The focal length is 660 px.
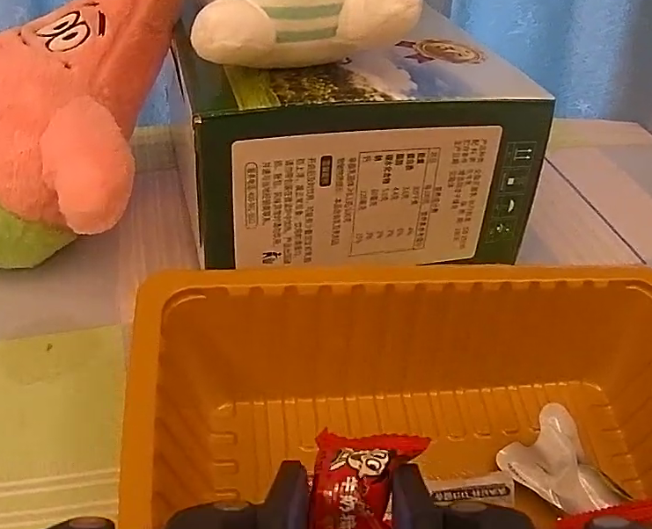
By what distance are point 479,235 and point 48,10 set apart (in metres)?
0.538

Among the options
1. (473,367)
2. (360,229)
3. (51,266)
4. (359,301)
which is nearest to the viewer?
(359,301)

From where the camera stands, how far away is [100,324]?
14.32 inches

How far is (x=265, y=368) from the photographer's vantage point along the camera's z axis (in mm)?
315

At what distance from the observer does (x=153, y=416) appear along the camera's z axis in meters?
0.237

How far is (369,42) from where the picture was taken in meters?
0.325

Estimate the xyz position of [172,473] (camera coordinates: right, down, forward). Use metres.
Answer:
(-0.059, 0.079, 0.238)

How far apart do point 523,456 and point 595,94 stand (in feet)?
1.725

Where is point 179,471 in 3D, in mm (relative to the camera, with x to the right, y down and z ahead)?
(-59, 81, 246)

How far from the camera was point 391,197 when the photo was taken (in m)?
0.363

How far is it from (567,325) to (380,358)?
0.100 m

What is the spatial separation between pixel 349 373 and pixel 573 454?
0.381ft

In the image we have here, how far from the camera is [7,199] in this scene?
34.7 cm

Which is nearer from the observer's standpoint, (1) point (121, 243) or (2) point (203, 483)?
(2) point (203, 483)

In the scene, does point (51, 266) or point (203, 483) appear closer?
point (203, 483)

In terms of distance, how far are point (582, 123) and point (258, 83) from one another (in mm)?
427

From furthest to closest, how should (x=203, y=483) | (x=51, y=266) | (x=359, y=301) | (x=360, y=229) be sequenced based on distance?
(x=51, y=266), (x=360, y=229), (x=359, y=301), (x=203, y=483)

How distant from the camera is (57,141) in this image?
345mm

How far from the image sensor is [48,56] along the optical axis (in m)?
0.372

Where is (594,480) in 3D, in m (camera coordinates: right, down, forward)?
(0.123, 0.097, 0.271)

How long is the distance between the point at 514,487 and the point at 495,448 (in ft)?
0.083

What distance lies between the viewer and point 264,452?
0.301 metres

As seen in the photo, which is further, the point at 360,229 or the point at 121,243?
the point at 121,243
